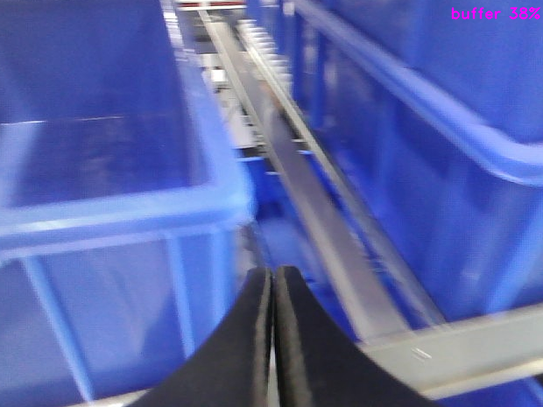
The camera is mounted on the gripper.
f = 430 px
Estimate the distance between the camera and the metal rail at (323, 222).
0.440 m
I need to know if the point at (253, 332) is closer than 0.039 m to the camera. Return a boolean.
false
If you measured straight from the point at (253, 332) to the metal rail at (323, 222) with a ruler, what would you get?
0.360 m
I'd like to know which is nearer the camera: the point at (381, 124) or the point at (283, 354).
the point at (283, 354)
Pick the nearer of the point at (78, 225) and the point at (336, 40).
the point at (78, 225)
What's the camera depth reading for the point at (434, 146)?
0.339 m
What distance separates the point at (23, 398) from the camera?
0.287 m
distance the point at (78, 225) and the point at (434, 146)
0.262 m
